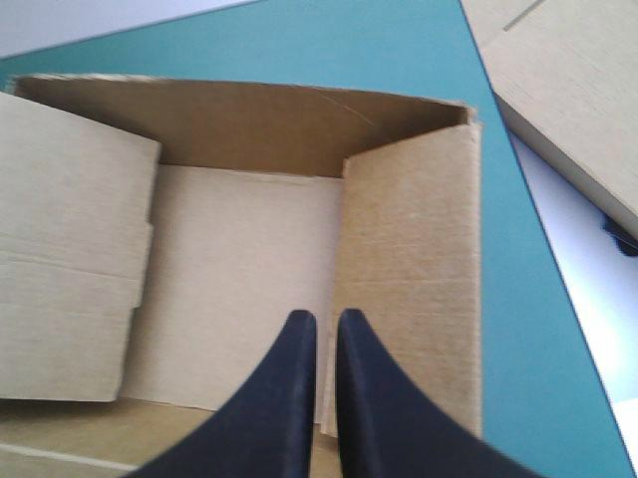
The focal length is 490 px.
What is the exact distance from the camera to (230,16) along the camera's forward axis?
423 mm

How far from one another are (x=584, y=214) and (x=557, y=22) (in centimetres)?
20.9

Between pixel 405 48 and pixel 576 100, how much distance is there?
0.225m

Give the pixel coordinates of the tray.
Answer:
(240, 270)

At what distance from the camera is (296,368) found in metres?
0.090

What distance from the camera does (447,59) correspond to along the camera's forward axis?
0.397 m

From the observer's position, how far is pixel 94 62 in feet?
1.386

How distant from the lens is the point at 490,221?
36.2 centimetres

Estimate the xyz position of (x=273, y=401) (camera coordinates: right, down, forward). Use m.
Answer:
(-0.007, 0.030, 0.079)

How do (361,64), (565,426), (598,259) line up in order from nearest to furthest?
(565,426)
(361,64)
(598,259)

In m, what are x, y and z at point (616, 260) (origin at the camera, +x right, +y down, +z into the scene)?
(0.303, 0.045, 0.504)

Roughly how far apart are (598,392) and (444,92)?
0.785 feet

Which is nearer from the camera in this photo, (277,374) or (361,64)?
(277,374)

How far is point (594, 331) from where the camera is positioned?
47.7 cm

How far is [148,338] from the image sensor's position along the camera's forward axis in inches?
13.41

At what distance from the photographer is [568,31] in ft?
1.746

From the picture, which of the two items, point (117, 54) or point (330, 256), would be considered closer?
point (330, 256)

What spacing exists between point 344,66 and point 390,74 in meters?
0.038
